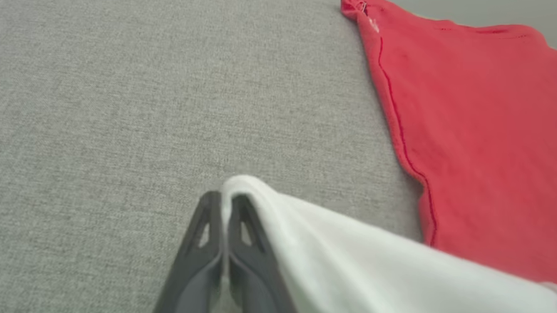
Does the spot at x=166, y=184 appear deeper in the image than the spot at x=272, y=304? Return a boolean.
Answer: true
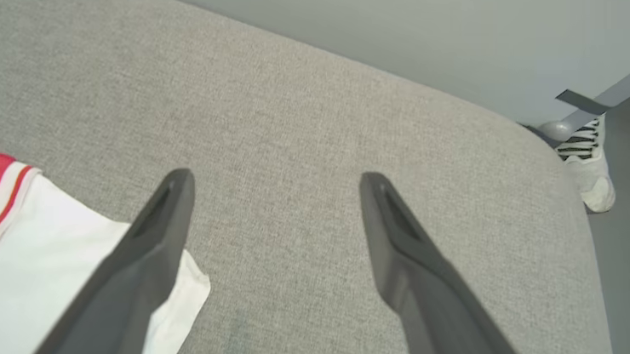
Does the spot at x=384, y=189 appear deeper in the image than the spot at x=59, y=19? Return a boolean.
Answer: false
